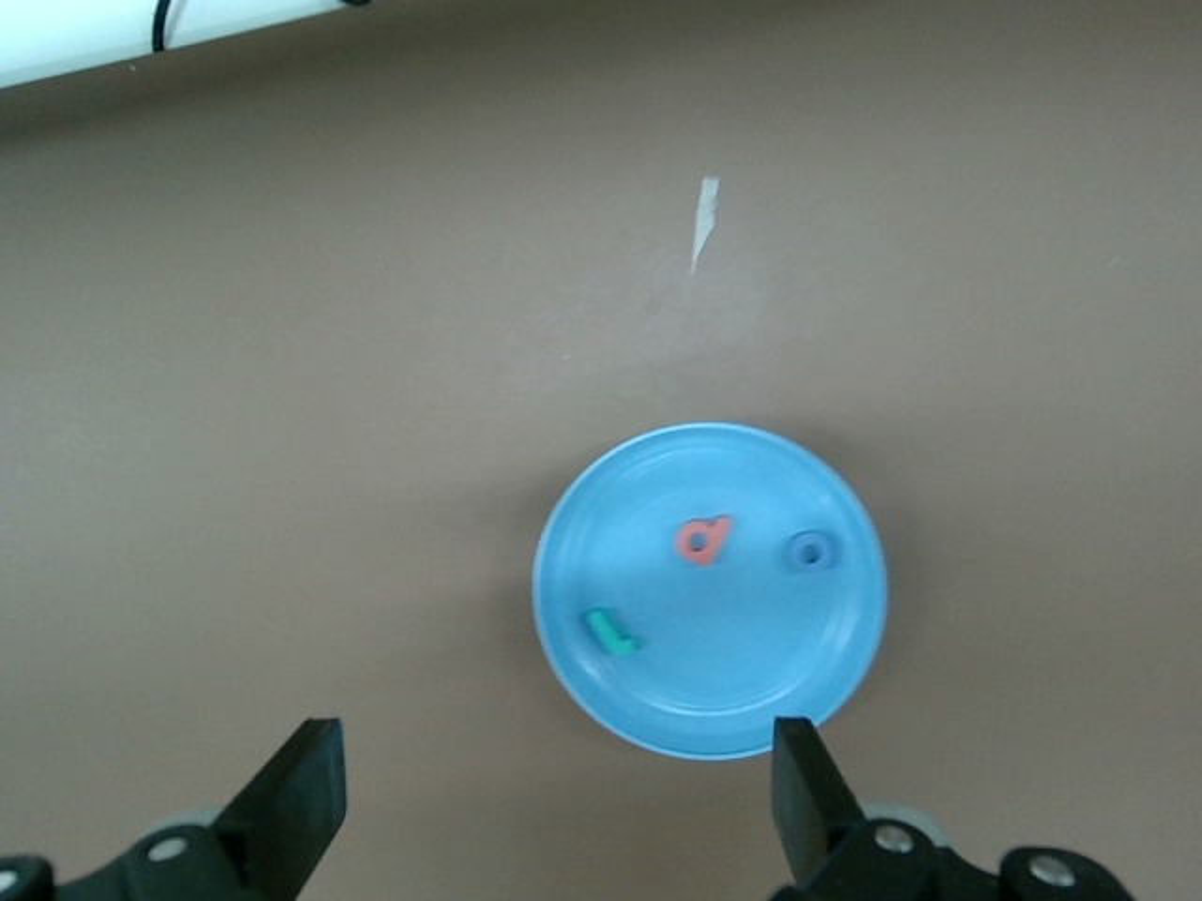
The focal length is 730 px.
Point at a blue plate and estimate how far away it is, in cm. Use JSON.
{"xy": [710, 562], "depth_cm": 43.1}
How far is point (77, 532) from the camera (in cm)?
47.0
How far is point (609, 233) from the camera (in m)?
0.423
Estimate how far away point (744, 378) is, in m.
0.425
